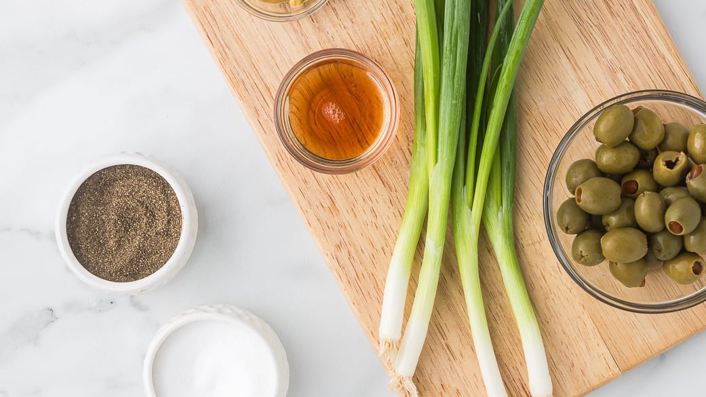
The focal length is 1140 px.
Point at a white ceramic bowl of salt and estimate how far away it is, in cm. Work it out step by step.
Pixel: (216, 374)
Edges: (144, 375), (287, 373)
Apparent size = √((287 - 144)² + (375 - 373)²) = 143 px
Physical size ≈ 7.3 cm
Distance = focal length × physical size / apparent size = 1140 × 7.3 / 143 = 58.2 cm
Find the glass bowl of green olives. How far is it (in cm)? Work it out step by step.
Pixel: (653, 201)
Edges: (612, 306), (694, 96)
Apparent size = √((694 - 612)² + (306 - 96)²) = 225 px
Physical size ≈ 10.4 cm
Distance = focal length × physical size / apparent size = 1140 × 10.4 / 225 = 52.7 cm
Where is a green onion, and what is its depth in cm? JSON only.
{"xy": [464, 68], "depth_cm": 53.6}
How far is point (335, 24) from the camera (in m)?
0.57
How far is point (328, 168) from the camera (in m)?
0.56
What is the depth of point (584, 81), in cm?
57.0
